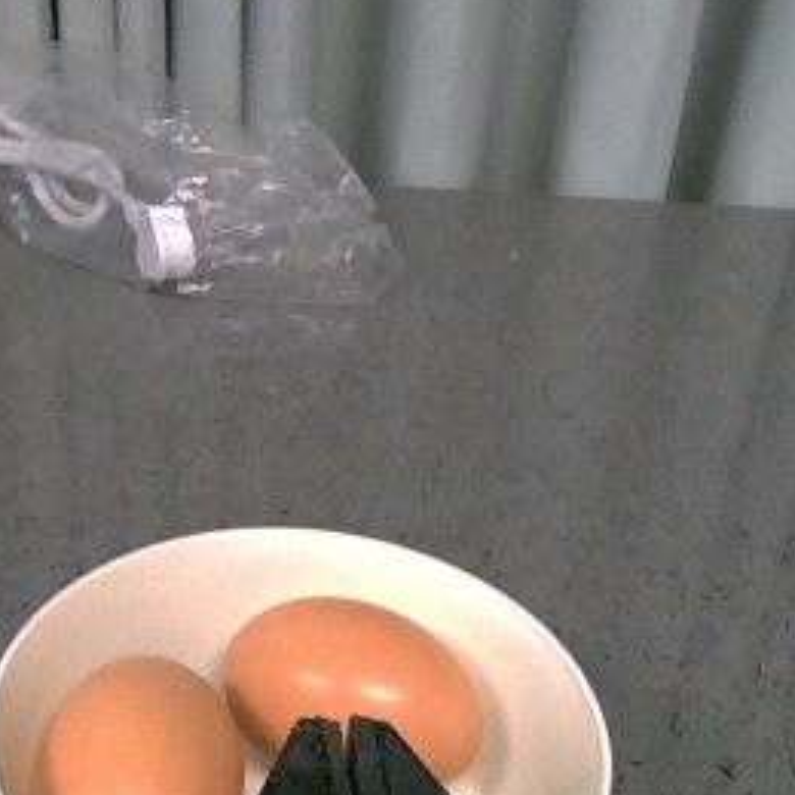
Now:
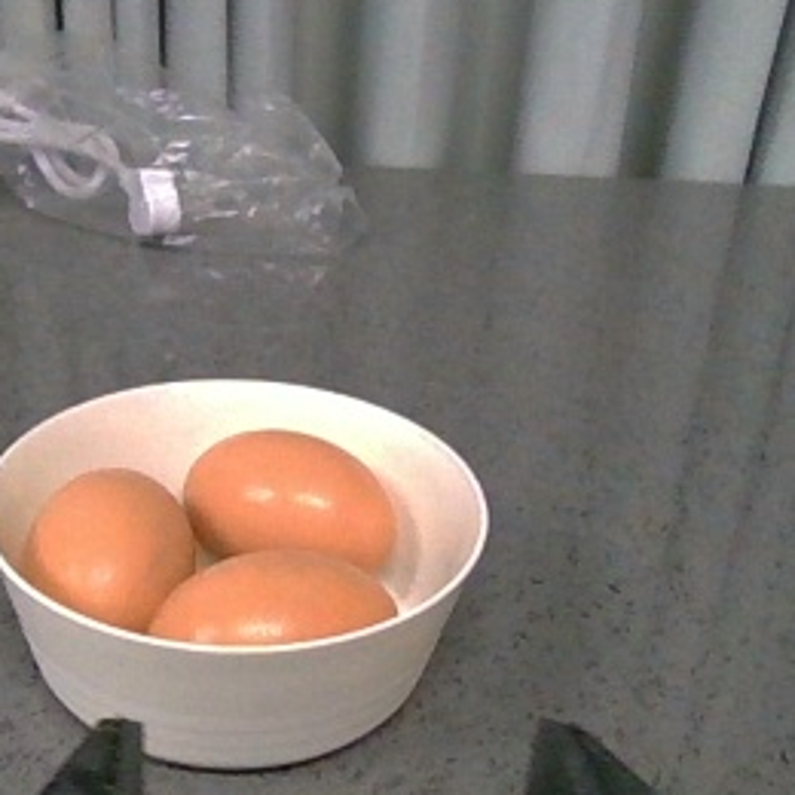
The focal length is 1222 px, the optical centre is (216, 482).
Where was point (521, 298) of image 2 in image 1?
[578, 360]
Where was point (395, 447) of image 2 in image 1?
[479, 622]
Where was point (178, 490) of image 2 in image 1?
[217, 676]
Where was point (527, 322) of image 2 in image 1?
[588, 393]
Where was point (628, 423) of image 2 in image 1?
[717, 533]
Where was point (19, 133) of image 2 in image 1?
[12, 153]
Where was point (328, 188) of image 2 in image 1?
[359, 227]
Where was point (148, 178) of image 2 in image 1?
[159, 218]
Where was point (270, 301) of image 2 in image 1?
[298, 365]
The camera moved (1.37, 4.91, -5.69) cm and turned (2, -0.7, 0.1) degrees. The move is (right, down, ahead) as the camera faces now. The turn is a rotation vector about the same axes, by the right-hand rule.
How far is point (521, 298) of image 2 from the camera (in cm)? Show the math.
In image 1: (578, 360)
Lens distortion: small
With the camera's turn undone = (578, 360) rotated by (-2, 0.7, -0.1) degrees = (593, 402)
Disparity in y = 402 − 298 = 104 px
Pixels from centre = 402 − 482 = -80 px
Depth = (focal length × move down − pixels from centre × move ahead) ÷ disparity = (1222 × 4.91 − (-80) × (-5.69)) ÷ 104 = (6000.02 − 455.2) ÷ 104 = 5544.82 ÷ 104 = 53.3 cm
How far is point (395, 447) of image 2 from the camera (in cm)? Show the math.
In image 1: (479, 622)
Lens distortion: small
With the camera's turn undone = (479, 622) rotated by (-2, 0.7, -0.1) degrees = (496, 665)
Disparity in y = 665 − 447 = 218 px
Pixels from centre = 665 − 482 = 183 px
Depth = (focal length × move down − pixels from centre × move ahead) ÷ disparity = (1222 × 4.91 − 183 × (-5.69)) ÷ 218 = (6000.02 − (-1041.27)) ÷ 218 = 7041.29 ÷ 218 = 32.3 cm
